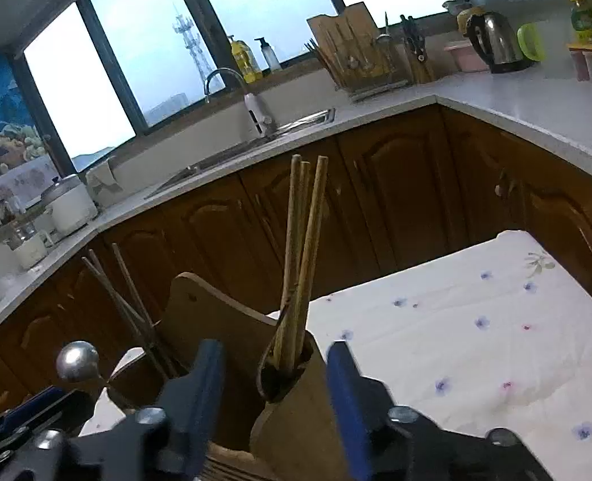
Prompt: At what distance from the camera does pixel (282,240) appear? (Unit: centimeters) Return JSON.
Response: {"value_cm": 127.5}

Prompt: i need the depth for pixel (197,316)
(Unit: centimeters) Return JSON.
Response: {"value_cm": 21.2}

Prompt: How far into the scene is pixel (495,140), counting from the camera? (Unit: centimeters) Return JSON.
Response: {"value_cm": 63.1}

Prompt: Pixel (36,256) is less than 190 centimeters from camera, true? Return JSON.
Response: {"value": true}

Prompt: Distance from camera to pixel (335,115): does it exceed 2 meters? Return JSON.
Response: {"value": false}

